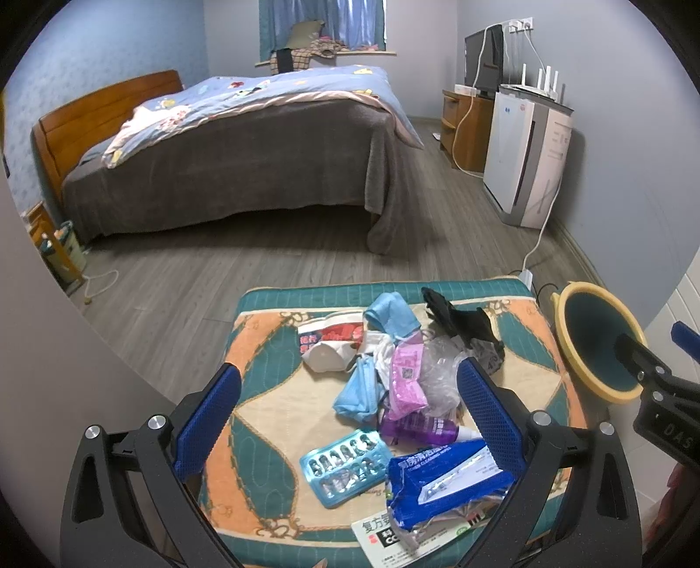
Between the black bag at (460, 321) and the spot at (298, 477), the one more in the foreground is the spot at (298, 477).
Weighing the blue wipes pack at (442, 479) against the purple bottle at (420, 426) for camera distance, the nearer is the blue wipes pack.
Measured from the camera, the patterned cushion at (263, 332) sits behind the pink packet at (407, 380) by 9.8 centimeters.
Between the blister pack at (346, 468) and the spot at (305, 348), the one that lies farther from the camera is the spot at (305, 348).
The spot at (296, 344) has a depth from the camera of 37.3 centimeters.
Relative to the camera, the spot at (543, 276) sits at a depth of 78.9 centimeters.
